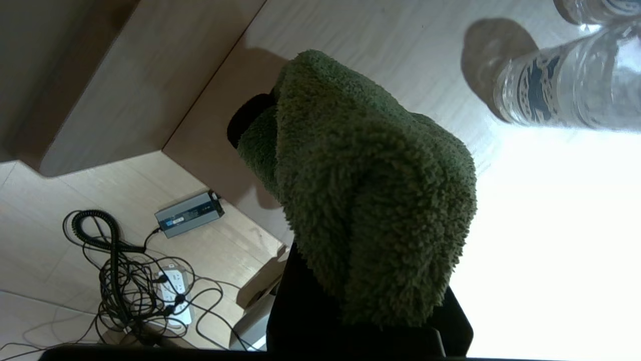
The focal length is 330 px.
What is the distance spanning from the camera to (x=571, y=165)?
33.2 centimetres

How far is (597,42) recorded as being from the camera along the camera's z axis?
184 mm

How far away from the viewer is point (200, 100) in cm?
31.5

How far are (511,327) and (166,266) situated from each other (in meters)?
1.173

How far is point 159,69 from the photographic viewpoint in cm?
22.4

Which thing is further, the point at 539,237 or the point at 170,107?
the point at 539,237

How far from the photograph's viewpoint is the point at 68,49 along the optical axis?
0.536 feet

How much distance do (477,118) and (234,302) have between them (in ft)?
3.848

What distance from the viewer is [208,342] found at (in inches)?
51.27

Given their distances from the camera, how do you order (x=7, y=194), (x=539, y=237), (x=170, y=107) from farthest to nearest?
(x=7, y=194) → (x=539, y=237) → (x=170, y=107)

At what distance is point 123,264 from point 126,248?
0.067m

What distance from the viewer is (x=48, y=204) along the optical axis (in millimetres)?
1178

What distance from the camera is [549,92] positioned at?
22.6 cm

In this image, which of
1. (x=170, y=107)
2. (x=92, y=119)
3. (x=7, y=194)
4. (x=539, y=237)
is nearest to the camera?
(x=92, y=119)

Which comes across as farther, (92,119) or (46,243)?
(46,243)

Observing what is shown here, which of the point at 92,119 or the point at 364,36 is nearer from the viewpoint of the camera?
the point at 92,119

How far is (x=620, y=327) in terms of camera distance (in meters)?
0.377

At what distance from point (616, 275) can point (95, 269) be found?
59.50 inches

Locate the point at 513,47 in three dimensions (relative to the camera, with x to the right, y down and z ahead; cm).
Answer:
(18.0, -12.9, 30.2)

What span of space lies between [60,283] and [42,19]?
151.2cm

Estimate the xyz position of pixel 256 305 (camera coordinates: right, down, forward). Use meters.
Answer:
(-0.208, 0.384, 1.037)

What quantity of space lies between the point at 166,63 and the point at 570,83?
271mm

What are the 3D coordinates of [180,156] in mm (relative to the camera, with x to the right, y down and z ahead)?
(-142, -29, 326)
